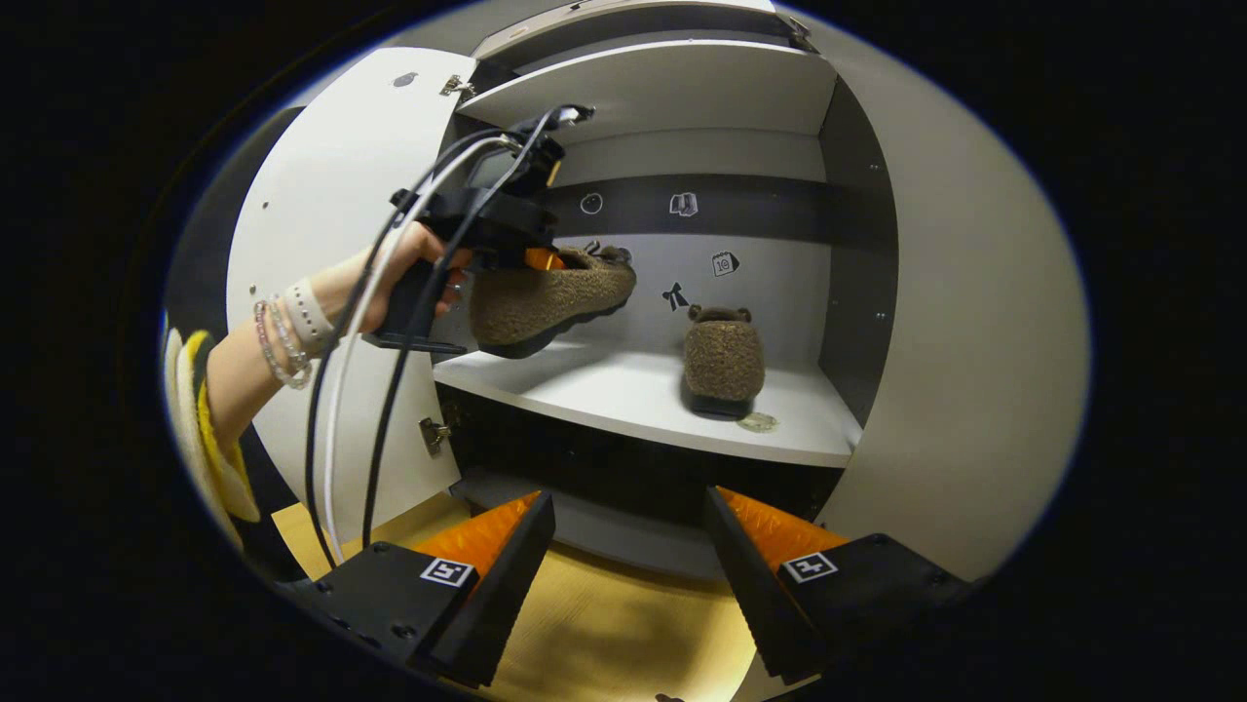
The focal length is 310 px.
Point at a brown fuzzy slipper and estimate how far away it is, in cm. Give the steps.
Location: (725, 369)
Edge pixels: (685, 361), (763, 361)
Span in the image = 763 - 685 = 78 px
Physical span ≈ 6.6 cm
Depth = focal length × physical span / span in the image = 310 × 6.6 / 78 = 26.2 cm
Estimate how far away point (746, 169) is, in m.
0.376
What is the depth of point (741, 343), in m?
0.233
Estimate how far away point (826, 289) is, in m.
0.385
